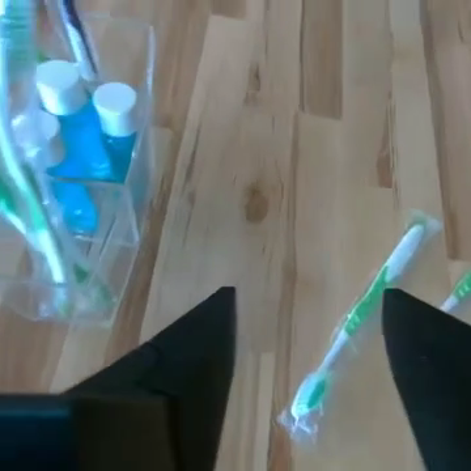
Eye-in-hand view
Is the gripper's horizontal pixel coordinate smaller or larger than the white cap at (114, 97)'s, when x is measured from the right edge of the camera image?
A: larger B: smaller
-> B
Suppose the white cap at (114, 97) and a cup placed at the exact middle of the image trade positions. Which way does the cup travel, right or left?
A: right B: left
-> B
